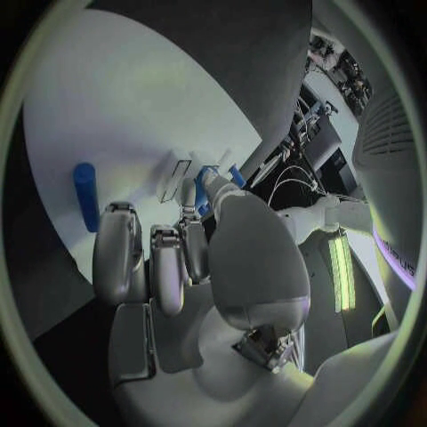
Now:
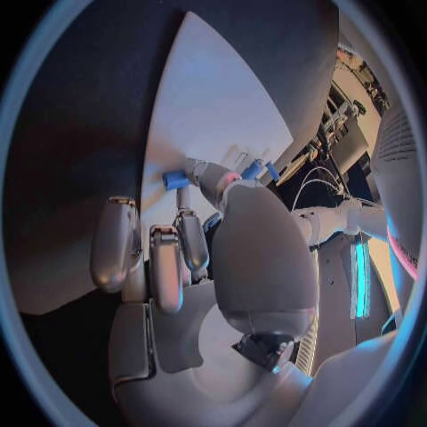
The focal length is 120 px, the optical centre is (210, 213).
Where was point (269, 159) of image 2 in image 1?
[233, 163]
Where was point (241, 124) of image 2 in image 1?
[174, 123]
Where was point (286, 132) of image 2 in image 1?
[252, 132]
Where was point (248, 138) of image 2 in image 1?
[193, 141]
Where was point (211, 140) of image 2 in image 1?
[129, 155]
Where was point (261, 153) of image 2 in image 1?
[219, 159]
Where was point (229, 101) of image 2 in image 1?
[138, 94]
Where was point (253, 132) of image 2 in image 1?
[199, 134]
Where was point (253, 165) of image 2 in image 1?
[204, 175]
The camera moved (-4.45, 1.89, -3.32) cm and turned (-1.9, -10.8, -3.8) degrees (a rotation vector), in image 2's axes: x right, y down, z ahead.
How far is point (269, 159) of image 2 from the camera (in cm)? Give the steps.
Match in image 1: (233, 163)
Lens distortion: too large to triangulate
Depth by eye ≈ 27.7 cm
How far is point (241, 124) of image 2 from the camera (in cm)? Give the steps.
Match in image 1: (174, 123)
Lens distortion: too large to triangulate
Depth by eye ≈ 11.9 cm
